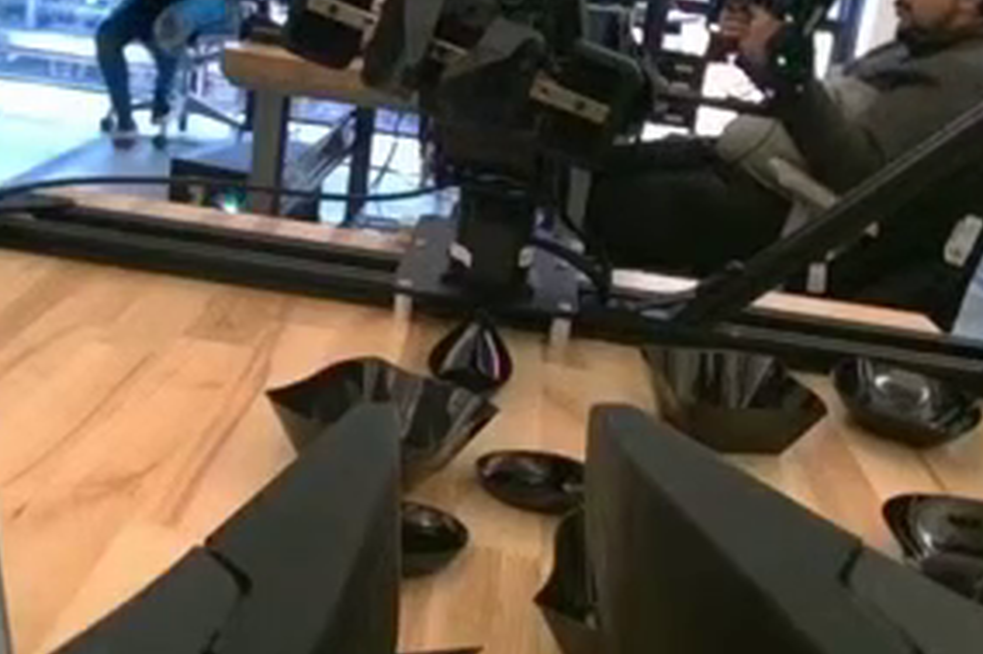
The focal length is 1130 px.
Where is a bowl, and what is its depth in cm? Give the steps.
Pixel: (732, 396)
Opposite edges: (660, 398), (823, 405)
Size in pixels = sqrt((823 - 660)**2 + (405 - 398)**2) = 163 px
Actual size ~ 9.3 cm
Depth = focal length * actual size / size in pixels = 1130 * 9.3 / 163 = 64.5 cm
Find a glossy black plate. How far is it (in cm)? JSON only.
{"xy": [912, 410], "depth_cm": 66.4}
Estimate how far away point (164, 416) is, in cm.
57.1
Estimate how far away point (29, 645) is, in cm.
38.7
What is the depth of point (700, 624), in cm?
7.8
